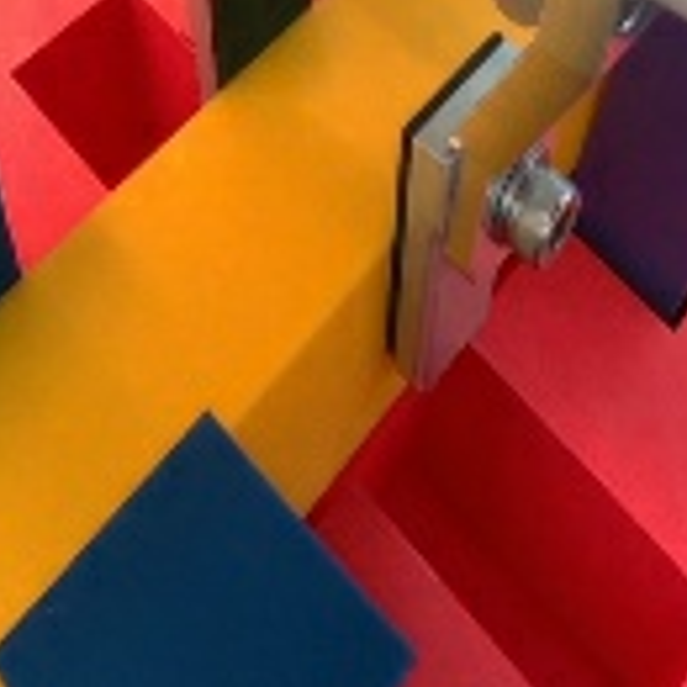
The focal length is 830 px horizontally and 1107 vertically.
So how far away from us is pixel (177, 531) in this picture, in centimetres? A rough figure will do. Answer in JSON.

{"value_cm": 9}

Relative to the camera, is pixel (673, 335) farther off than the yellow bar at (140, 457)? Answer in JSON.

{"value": true}

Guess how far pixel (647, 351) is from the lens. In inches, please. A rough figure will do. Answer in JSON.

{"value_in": 7}

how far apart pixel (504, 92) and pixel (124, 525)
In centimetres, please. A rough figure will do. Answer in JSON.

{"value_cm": 6}

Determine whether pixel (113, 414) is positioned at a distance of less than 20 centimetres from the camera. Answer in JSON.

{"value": true}

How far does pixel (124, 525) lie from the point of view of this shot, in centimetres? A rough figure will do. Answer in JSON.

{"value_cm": 9}

